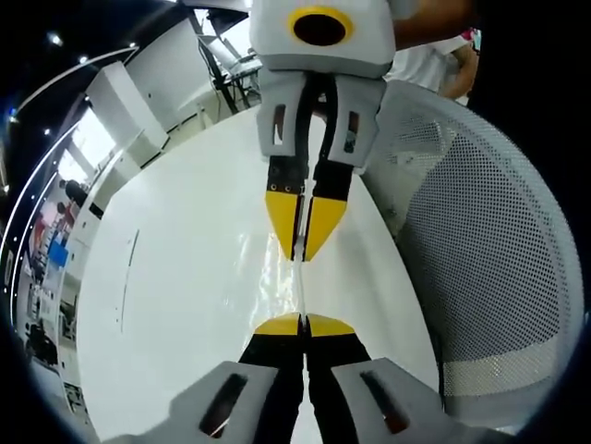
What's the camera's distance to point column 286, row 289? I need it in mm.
237 millimetres
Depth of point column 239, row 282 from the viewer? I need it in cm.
25.8 centimetres
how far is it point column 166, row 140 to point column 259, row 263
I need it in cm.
437.2 centimetres
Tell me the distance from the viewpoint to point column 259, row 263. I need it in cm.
26.8 centimetres
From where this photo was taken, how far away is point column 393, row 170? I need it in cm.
25.1 centimetres
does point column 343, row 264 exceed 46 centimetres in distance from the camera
no
